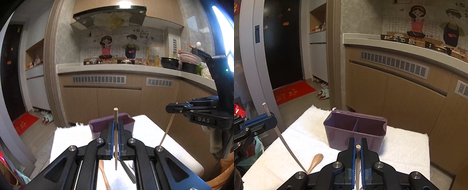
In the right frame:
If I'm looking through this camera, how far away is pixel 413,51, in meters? 0.616
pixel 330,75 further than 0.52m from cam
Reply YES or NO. YES
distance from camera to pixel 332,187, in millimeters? 62
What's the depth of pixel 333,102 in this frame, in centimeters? 136.9
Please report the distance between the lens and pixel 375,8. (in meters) 1.137
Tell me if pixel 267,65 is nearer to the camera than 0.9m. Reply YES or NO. NO
